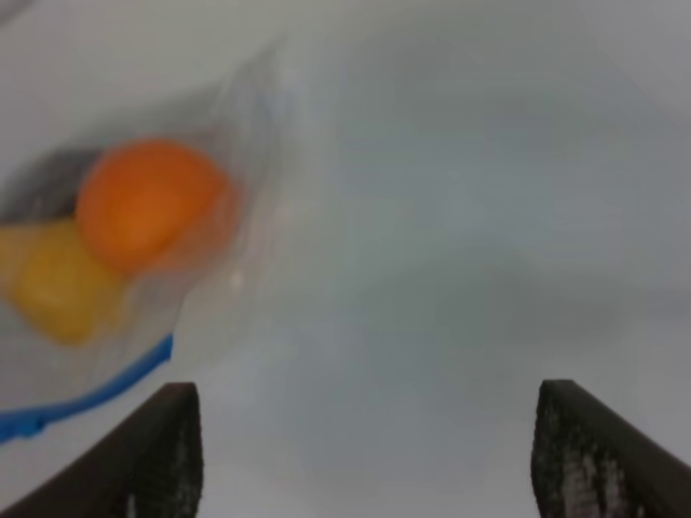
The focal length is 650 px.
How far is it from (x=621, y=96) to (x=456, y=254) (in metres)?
0.085

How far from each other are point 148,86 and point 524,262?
25.3 cm

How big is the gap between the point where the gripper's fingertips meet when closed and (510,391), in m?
0.142

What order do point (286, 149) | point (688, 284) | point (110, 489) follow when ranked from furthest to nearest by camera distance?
point (286, 149) > point (688, 284) > point (110, 489)

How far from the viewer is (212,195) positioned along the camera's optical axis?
0.328 metres

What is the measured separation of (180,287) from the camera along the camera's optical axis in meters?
0.339

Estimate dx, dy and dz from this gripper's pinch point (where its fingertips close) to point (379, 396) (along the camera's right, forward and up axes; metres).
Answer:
(0.011, 0.154, -0.026)

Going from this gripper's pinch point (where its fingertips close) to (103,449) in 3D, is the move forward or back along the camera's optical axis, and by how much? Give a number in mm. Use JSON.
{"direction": "back", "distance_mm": 29}

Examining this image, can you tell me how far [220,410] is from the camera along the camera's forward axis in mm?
316

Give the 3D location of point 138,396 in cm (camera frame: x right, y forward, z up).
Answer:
(-11.0, 35.1, -7.2)

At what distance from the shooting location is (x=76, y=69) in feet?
1.408

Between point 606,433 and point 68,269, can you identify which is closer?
point 606,433

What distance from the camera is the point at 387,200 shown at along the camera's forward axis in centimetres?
29.0

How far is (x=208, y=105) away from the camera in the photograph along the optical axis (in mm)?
362

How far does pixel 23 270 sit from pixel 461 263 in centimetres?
22.6

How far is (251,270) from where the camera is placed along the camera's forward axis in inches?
12.77

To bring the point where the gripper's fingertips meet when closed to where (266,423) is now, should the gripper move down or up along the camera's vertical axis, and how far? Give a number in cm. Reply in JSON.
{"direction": "down", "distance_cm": 4.3}

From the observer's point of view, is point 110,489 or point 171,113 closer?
point 110,489

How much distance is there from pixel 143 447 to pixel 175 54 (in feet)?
1.094

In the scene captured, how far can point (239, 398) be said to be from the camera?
0.311 meters

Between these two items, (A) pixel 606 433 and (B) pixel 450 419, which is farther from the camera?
(B) pixel 450 419

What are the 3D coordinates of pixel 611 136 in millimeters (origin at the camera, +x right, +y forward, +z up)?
(101, 246, 47)

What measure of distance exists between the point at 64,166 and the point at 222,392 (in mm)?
196

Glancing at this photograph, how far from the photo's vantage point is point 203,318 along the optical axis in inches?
13.12

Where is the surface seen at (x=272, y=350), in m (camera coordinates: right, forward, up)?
(-0.033, 0.306, -0.041)

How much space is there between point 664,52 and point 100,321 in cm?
28.8

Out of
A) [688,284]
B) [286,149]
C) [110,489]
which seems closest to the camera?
[110,489]
